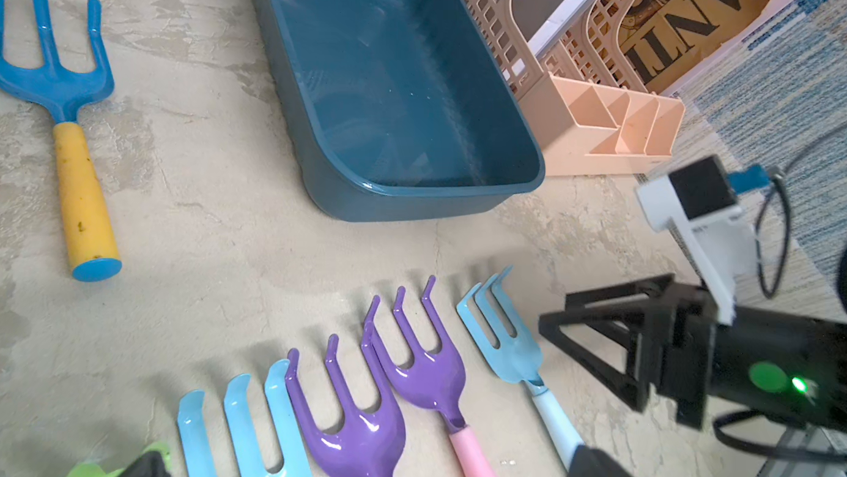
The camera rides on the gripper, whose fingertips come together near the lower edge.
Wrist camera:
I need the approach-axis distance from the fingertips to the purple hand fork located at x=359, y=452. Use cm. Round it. 12
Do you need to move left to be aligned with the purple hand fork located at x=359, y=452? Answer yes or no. Yes.
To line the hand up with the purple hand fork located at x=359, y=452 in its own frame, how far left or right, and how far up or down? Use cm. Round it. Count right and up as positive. -1, -15
